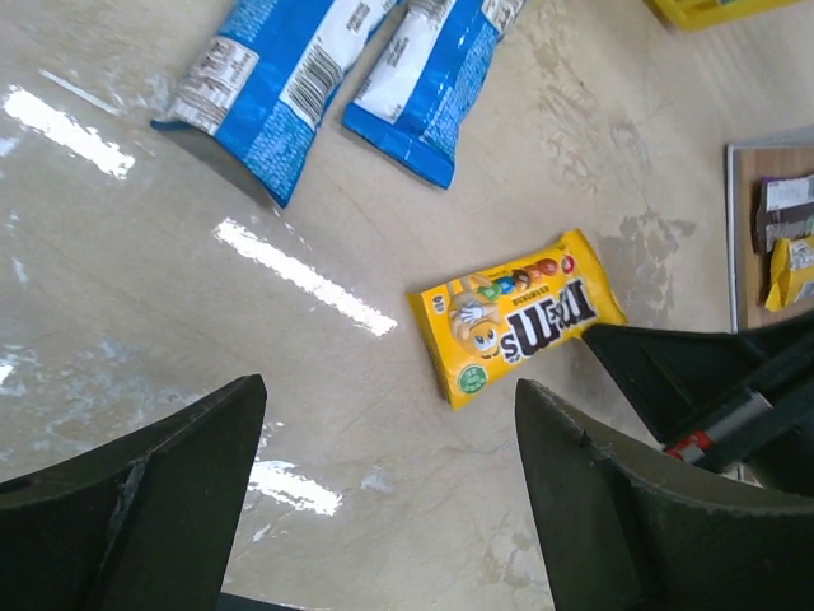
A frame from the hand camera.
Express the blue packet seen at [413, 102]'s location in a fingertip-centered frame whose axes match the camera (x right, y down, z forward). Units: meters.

(0.008, -0.124, 0.090)

